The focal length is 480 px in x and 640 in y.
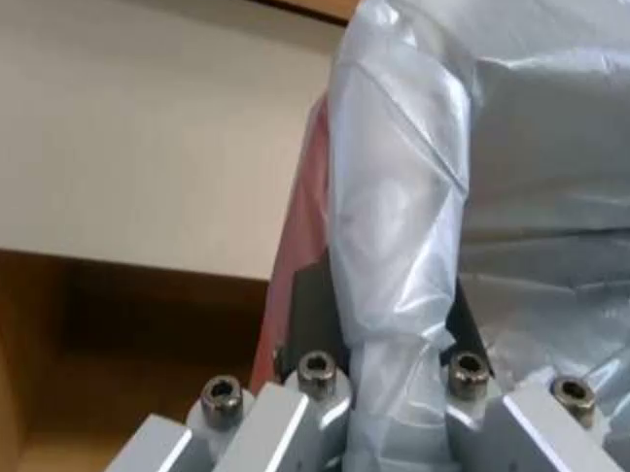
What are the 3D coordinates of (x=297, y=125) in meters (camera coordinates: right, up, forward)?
(-0.011, 0.054, 0.313)

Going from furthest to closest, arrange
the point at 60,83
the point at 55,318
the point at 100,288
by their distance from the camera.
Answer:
1. the point at 100,288
2. the point at 55,318
3. the point at 60,83

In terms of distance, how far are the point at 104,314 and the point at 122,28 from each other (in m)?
0.425

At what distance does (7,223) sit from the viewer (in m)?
0.301

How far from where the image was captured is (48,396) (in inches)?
19.77

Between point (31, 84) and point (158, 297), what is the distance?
42.5cm

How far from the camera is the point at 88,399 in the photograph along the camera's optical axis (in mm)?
516

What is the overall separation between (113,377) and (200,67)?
1.203 ft

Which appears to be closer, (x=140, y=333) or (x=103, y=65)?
(x=103, y=65)

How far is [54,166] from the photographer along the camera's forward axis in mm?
294

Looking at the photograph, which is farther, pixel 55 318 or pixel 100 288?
pixel 100 288

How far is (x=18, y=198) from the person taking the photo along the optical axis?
0.974 ft

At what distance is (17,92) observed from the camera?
276 mm

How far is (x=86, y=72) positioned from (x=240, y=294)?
18.47 inches

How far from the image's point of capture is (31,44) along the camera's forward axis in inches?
10.56

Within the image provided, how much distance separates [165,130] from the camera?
29.9 centimetres

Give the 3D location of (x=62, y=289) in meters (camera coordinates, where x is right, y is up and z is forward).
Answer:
(-0.295, -0.048, 0.558)

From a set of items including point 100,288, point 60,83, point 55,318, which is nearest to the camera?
point 60,83

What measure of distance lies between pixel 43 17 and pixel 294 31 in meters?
0.140

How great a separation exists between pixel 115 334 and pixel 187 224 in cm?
34.0

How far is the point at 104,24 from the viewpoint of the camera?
271 mm

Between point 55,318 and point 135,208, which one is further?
point 55,318

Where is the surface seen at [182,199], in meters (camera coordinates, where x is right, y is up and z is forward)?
(-0.088, 0.018, 0.317)
